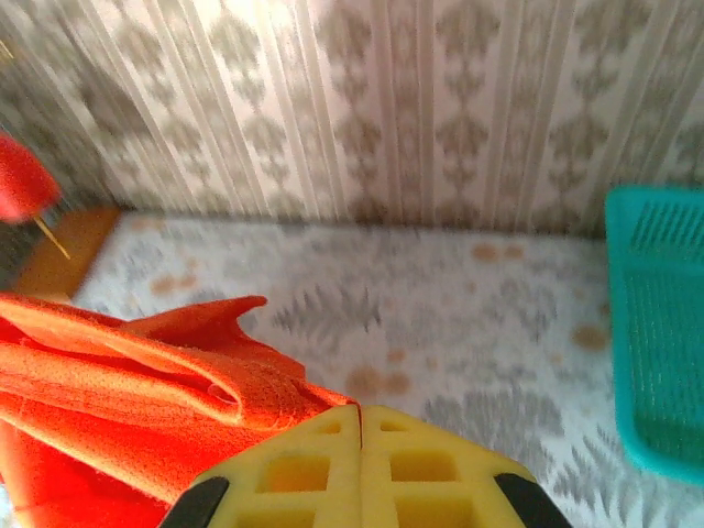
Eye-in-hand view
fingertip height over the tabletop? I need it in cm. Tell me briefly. I'd estimate 39.5 centimeters.
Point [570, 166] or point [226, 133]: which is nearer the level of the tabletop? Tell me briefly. Point [570, 166] is lower.
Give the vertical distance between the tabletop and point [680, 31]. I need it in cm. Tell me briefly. Its height is 28.0 centimeters.
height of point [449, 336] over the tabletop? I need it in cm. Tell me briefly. Its height is 0.0 centimeters.
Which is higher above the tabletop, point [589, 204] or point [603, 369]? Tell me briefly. Point [589, 204] is higher.
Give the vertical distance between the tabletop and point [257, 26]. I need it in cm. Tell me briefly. Its height is 30.8 centimeters.
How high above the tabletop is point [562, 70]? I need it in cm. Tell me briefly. Its height is 24.4 centimeters.
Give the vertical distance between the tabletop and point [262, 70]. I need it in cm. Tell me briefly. It's 25.5 centimeters up.
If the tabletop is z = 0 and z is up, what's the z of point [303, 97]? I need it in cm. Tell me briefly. It's 21.5 centimeters up.
